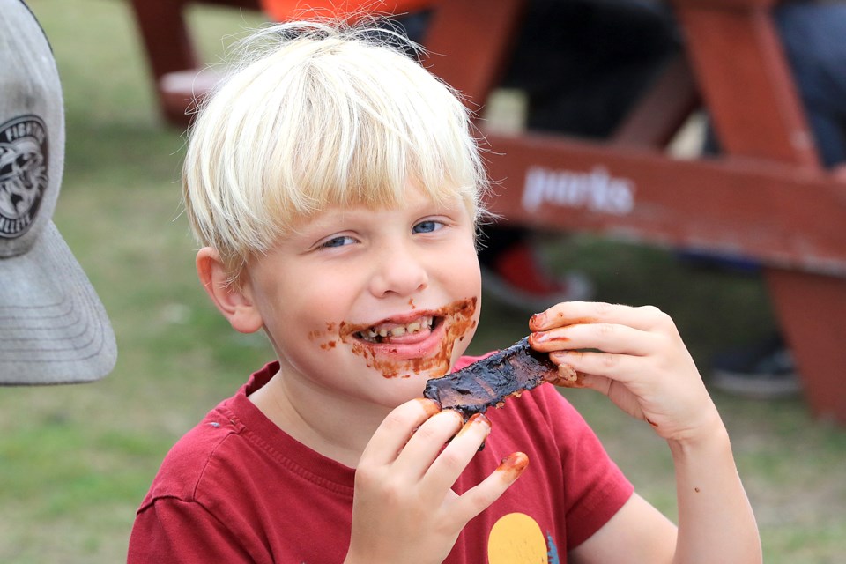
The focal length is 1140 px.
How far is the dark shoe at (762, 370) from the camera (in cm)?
462.5
